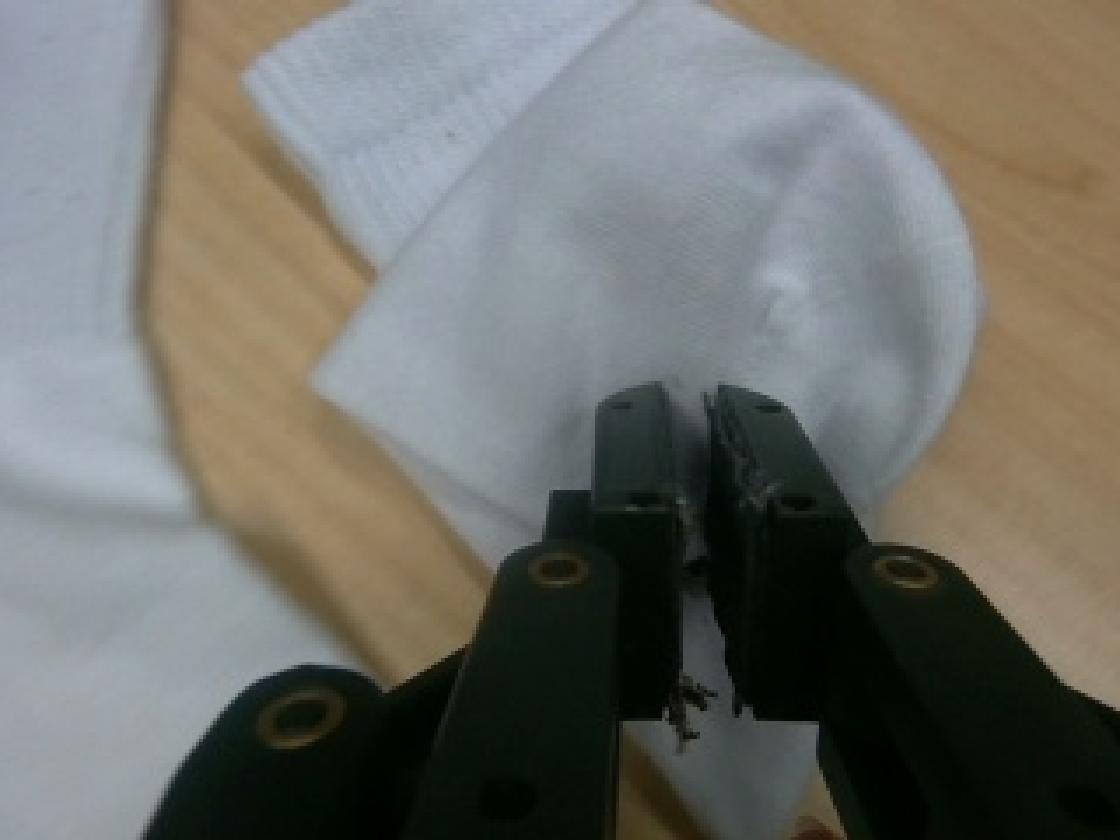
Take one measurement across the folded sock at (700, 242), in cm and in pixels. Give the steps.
Actual size ≈ 7.9 cm
Edge pixels: (371, 291), (953, 205)
Size in pixels = √((953 - 371)² + (291 - 205)²) = 588 px
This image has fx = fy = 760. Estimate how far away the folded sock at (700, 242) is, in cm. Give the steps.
Distance = focal length × actual size / size in pixels = 760 × 7.9 / 588 = 10.2 cm
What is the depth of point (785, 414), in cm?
9.2
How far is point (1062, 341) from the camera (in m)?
0.13
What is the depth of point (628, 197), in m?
0.11
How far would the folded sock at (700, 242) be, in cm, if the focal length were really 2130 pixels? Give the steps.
Distance = focal length × actual size / size in pixels = 2130 × 7.9 / 588 = 28.6 cm
